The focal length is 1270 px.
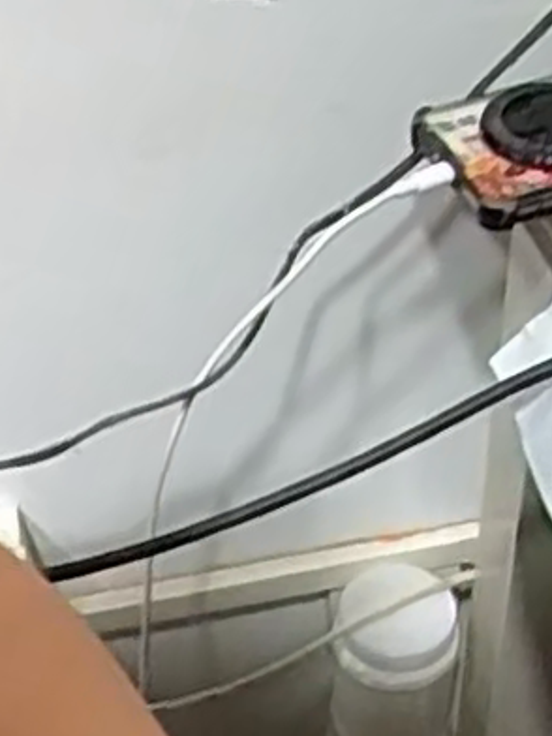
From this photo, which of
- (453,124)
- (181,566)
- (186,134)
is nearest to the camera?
(453,124)

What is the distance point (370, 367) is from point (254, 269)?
8.7 centimetres

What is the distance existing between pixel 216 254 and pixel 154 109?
0.09 m

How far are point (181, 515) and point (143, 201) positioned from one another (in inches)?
8.14

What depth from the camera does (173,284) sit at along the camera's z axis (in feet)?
2.17

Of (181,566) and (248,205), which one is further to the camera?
(181,566)

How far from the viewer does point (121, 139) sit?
1.965ft

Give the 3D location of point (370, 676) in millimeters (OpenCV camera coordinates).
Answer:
(57, 185, 750)

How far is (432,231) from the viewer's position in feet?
2.09

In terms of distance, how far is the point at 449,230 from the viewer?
0.64 metres

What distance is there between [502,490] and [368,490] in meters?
0.09

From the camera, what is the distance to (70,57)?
0.56m

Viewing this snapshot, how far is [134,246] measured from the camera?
64.0 cm

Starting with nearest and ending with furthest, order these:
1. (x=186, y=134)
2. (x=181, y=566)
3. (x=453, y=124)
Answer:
(x=453, y=124), (x=186, y=134), (x=181, y=566)

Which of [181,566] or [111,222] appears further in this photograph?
[181,566]

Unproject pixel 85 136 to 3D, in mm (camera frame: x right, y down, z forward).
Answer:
(-86, -104, 588)

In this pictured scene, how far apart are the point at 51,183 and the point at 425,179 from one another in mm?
183

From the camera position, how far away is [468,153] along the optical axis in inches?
20.72

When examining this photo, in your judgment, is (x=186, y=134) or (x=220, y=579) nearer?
(x=186, y=134)

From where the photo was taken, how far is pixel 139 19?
0.55 m

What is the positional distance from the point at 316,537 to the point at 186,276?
21.0 cm

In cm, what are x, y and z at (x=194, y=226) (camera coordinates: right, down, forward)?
(-4.1, -7.0, 64.4)

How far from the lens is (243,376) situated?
2.294ft
